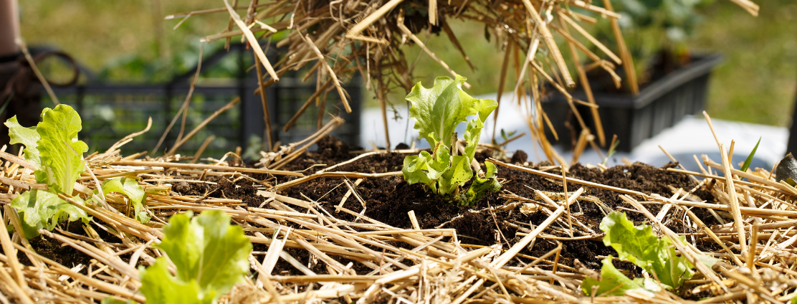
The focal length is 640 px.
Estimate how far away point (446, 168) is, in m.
0.520
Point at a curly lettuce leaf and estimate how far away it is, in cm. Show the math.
Pixel: (646, 249)
Edge pixels: (602, 220), (688, 278)
Apparent size = √((688 - 602)² + (278 - 220)²) = 104 px
Physical size ≈ 7.5 cm
Distance from the camera = focal length · physical size / apparent size = 640 · 7.5 / 104 = 46.2 cm
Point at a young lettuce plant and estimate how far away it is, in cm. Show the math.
Pixel: (56, 170)
Edge pixels: (44, 110), (65, 218)
Apparent size = √((65 - 44)² + (218 - 110)²) = 110 px
Physical size ≈ 8.4 cm
Distance from the camera = focal length · physical size / apparent size = 640 · 8.4 / 110 = 48.9 cm
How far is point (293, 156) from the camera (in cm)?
65.9
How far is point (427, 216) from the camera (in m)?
0.528
